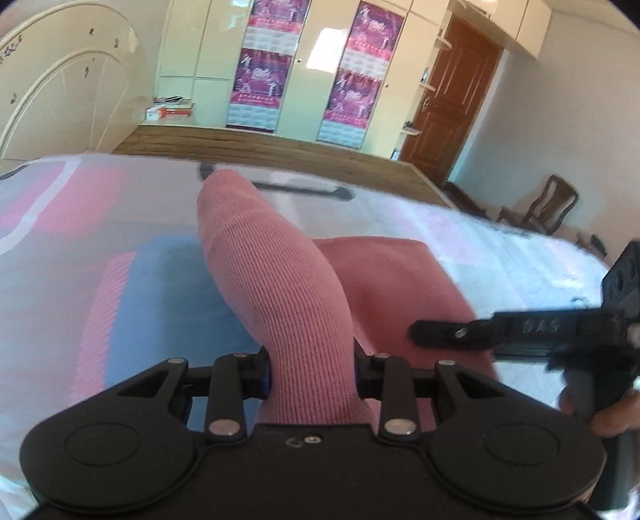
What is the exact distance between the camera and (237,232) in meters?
0.152

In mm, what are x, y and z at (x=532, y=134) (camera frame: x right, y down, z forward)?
(2316, -1446, 2262)

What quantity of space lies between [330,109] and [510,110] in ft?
7.247

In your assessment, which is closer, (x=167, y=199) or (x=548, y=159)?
(x=167, y=199)

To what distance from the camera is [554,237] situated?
2076 millimetres

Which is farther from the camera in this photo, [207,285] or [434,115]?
[434,115]

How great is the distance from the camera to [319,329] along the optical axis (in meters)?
0.120

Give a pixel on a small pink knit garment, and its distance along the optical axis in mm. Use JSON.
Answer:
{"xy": [276, 280], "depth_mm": 132}

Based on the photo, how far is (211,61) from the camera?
5.586 ft

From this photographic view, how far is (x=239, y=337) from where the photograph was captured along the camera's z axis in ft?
0.769

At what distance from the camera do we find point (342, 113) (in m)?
2.226

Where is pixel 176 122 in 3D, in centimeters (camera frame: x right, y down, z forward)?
(-94.5, -102.7, 171.7)

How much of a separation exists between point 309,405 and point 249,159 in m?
1.498

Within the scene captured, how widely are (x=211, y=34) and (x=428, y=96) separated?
227.5 cm

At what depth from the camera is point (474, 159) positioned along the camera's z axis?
10.262 feet

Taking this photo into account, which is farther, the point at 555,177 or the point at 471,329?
the point at 555,177

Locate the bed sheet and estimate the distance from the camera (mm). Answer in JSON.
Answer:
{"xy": [100, 260], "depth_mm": 249}

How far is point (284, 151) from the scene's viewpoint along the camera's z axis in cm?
161.1

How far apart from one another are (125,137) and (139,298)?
1.624 m

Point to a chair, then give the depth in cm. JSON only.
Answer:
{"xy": [548, 204], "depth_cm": 212.7}

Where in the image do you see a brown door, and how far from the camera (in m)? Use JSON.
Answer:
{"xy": [452, 96], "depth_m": 2.689}
